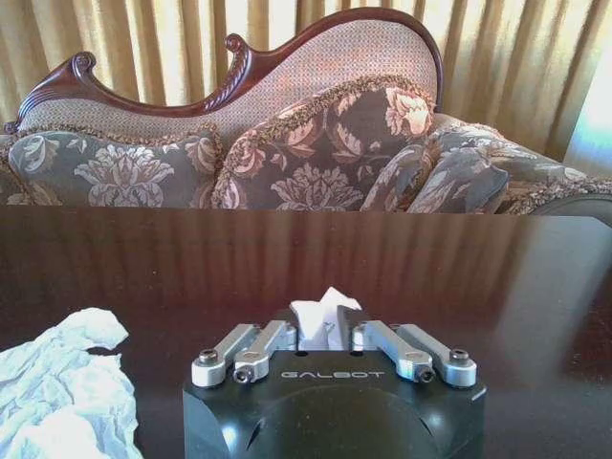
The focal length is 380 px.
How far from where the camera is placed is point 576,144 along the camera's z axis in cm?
171.9

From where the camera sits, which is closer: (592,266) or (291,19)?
(592,266)

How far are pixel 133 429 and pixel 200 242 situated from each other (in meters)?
0.180

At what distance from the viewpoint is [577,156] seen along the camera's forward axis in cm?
171.0

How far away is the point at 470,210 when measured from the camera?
0.750 meters

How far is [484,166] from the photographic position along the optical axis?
78.7 centimetres

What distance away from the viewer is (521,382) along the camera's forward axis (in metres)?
0.205

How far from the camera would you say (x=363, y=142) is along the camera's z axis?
4.102 feet

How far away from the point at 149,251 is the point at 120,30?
195.8 cm

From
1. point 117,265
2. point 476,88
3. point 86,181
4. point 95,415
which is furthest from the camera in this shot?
point 476,88

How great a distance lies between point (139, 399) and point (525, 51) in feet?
7.912

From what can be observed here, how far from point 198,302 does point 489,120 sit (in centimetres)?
223.5

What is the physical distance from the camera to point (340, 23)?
4.496 ft

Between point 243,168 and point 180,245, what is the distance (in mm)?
972

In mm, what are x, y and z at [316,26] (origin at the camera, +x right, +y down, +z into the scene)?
(52, -765, 1385)

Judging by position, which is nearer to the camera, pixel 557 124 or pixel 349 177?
pixel 349 177

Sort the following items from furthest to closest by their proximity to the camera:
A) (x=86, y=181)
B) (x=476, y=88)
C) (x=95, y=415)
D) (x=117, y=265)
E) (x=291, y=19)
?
(x=476, y=88)
(x=291, y=19)
(x=86, y=181)
(x=117, y=265)
(x=95, y=415)

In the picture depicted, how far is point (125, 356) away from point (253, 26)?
193.9 cm

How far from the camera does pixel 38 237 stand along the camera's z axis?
1.051 ft

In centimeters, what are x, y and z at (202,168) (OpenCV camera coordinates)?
(-35.0, -22.2, 131.4)

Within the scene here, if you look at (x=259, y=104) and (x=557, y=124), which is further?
(x=557, y=124)

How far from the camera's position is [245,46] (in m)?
1.402

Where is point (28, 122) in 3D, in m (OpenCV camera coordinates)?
(-1.022, -0.408, 1.385)
